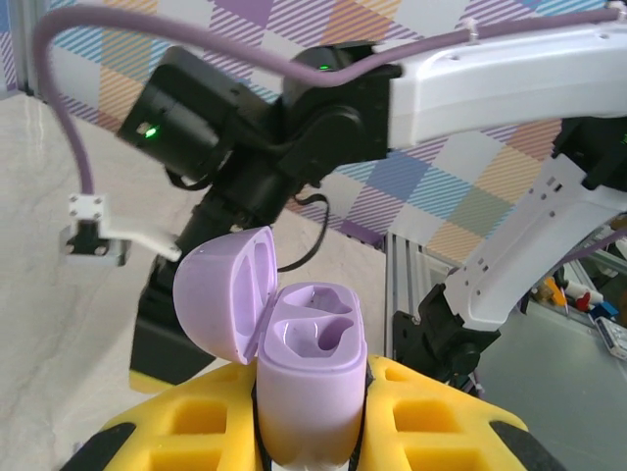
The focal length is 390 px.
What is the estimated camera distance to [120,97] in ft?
2.355

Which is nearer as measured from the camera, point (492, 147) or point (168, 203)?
point (168, 203)

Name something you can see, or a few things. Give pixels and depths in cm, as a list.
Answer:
- case (309, 378): 6.1 cm

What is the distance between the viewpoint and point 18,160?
545 millimetres

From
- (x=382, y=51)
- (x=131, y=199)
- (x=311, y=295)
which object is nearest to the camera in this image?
(x=311, y=295)

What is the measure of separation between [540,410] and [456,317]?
11.77 inches

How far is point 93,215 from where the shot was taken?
9.54 inches

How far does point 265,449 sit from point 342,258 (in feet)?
1.971

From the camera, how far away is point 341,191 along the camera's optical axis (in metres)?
0.753

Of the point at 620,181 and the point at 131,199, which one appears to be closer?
the point at 620,181

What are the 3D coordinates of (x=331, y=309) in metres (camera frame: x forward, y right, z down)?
(0.088, 0.005, 0.017)

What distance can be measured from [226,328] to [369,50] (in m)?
0.233

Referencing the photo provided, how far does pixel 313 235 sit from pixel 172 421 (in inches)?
24.44

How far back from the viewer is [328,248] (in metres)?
0.671

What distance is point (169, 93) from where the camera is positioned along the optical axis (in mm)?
228

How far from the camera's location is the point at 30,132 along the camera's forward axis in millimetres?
599

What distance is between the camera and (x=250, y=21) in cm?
60.5

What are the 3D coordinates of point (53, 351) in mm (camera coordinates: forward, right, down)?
(380, -254, 115)
